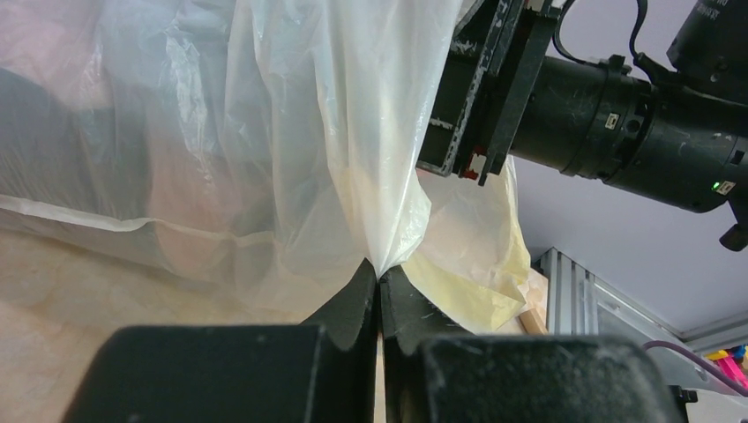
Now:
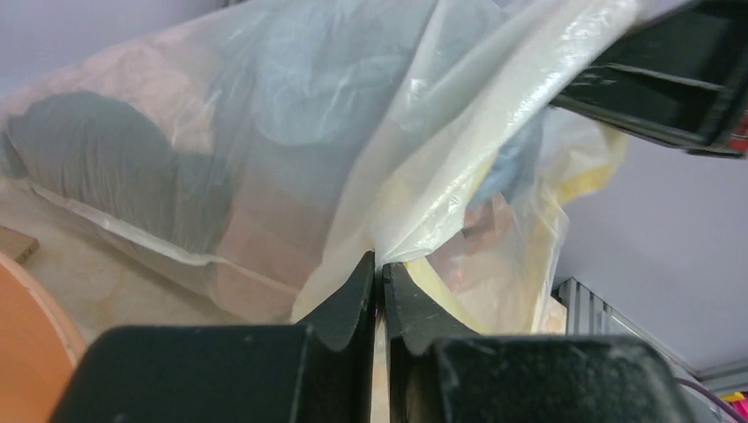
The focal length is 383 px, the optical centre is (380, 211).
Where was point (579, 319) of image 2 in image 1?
[561, 288]
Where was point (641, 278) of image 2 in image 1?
[622, 243]
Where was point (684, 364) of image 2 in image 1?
[669, 326]
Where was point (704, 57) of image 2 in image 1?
moved
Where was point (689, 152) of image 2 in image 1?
moved
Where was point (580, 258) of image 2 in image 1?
[560, 227]
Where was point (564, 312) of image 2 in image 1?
[545, 283]
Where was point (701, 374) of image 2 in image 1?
[686, 335]
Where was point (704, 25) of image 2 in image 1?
moved
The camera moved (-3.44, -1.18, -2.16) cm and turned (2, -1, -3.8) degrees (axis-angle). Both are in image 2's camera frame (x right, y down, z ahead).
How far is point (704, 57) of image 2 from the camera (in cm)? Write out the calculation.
Same point in image 1: it moved, so can't triangulate
Depth by eye ≈ 16.8 cm
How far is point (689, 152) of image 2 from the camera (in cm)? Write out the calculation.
Same point in image 1: it moved, so can't triangulate
Depth by eye ≈ 18.6 cm
